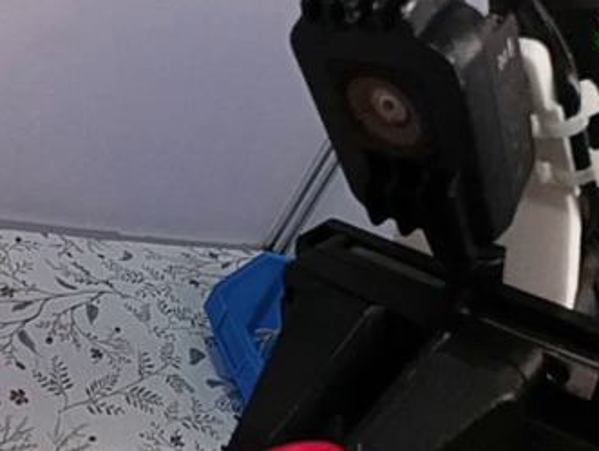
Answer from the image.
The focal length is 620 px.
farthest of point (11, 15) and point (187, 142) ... point (187, 142)
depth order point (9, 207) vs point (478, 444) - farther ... point (9, 207)
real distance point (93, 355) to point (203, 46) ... 368 mm
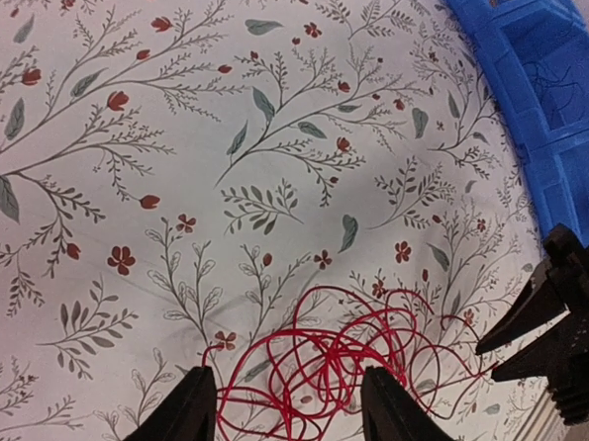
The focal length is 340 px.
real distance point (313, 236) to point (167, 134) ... 118 mm
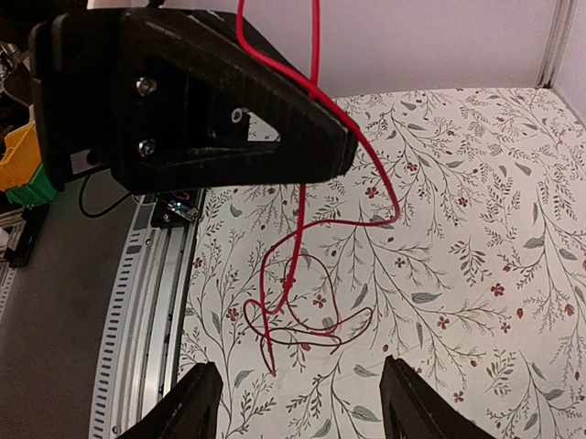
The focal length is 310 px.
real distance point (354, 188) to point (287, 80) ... 354 mm
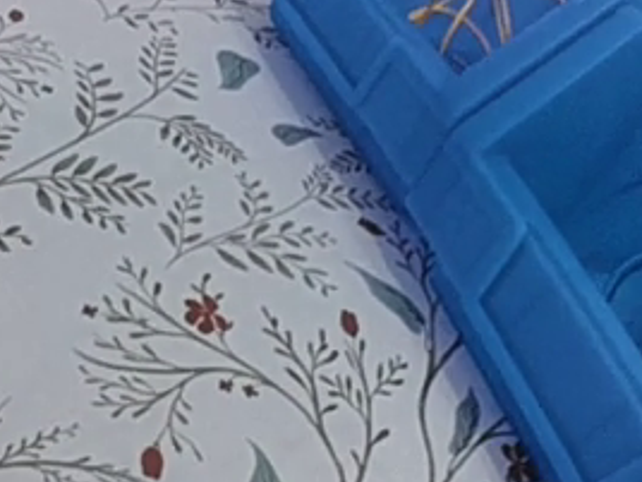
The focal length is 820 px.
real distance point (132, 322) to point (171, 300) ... 15 mm
